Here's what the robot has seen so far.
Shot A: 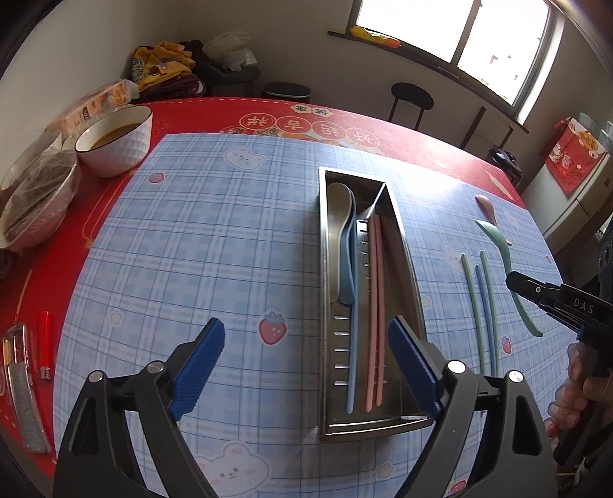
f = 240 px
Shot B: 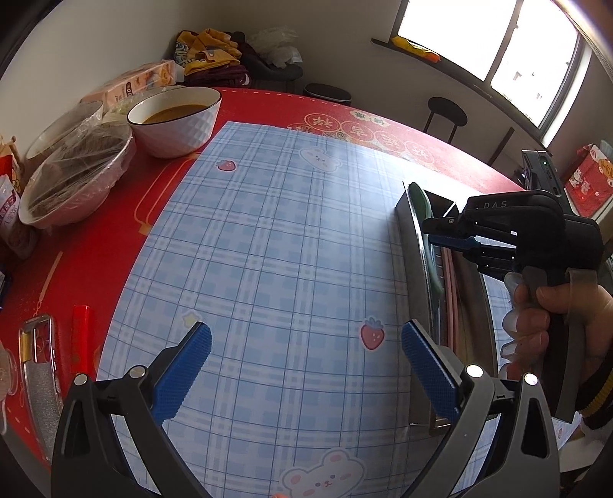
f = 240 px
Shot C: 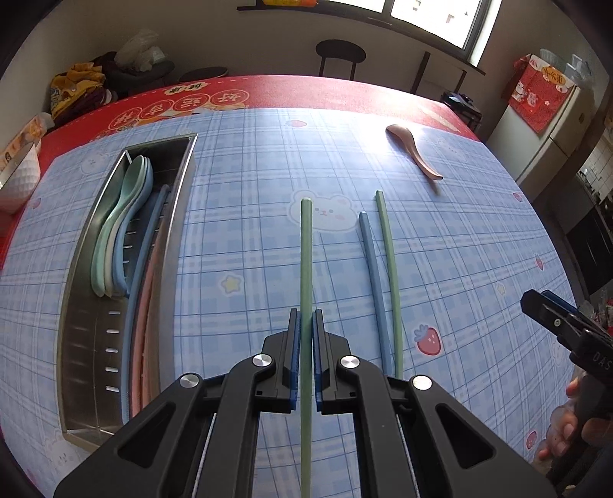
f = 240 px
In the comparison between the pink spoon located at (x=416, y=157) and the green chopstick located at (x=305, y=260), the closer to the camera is the green chopstick.
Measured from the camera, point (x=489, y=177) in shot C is 32cm away.
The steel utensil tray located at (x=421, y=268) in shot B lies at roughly 21cm from the camera.
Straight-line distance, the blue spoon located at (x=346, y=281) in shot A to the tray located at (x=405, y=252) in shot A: 7cm.
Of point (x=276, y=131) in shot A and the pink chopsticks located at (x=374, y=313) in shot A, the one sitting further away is point (x=276, y=131) in shot A.
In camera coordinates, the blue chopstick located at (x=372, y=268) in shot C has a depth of 19cm.
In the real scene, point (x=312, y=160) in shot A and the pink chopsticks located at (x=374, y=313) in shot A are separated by 25cm, point to point.
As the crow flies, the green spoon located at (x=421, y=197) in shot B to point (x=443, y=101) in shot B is 112cm.
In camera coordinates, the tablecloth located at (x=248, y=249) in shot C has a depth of 19cm.
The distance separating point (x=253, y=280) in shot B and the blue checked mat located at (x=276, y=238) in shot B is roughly 5cm.
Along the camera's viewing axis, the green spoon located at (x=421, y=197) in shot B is 27cm out.
